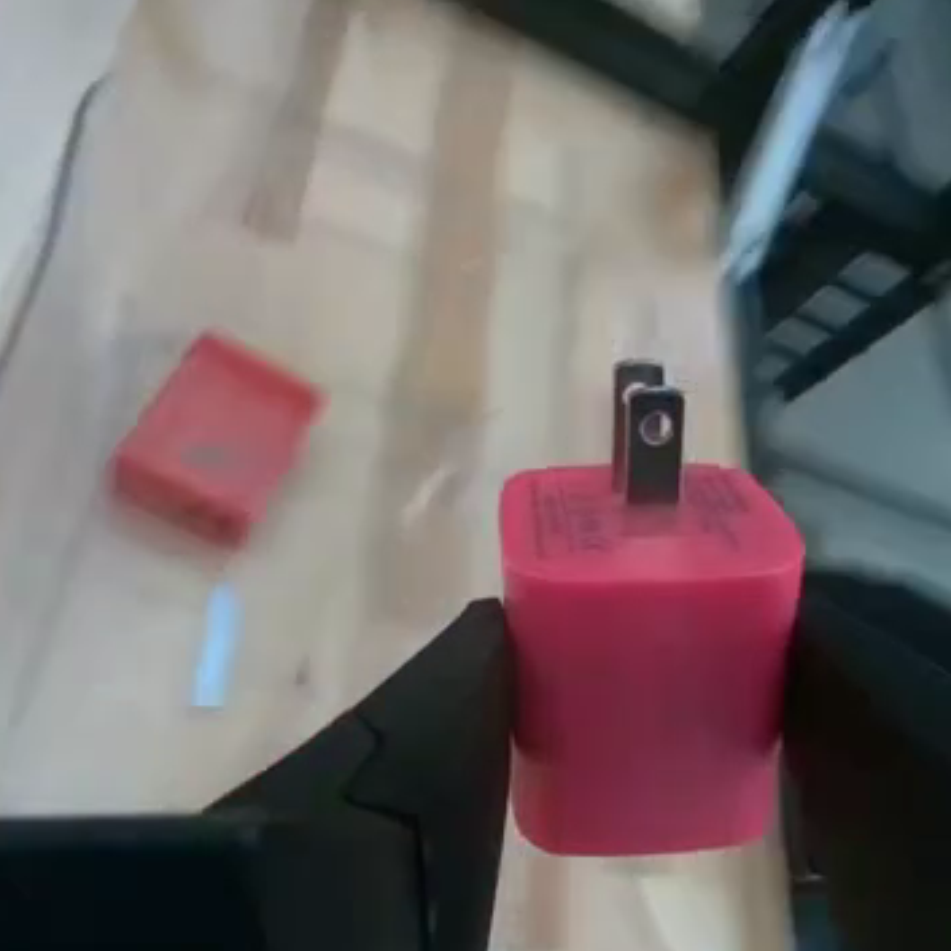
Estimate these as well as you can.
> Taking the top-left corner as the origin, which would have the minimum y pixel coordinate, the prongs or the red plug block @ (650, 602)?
The prongs.
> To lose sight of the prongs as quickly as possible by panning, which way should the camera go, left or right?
Left.
